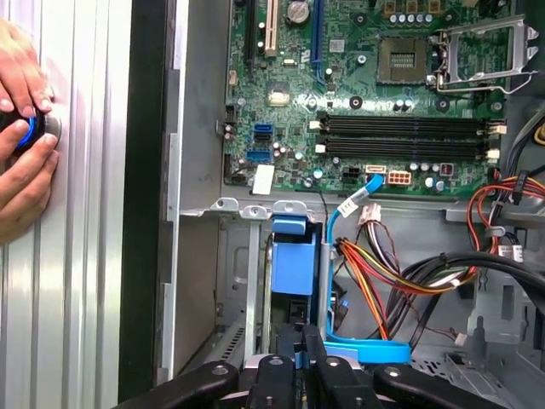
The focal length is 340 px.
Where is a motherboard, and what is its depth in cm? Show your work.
Location: (349, 91)
Edges: (226, 89), (504, 100)
Span in the image = sqrt((504 - 226)**2 + (100 - 89)**2) = 278 px
Real span ~ 24.4 cm
Distance = focal length * real span / span in the image = 340 * 24.4 / 278 = 29.8 cm
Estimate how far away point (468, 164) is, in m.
0.29
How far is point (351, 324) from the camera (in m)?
0.32
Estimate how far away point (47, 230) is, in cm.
36.7
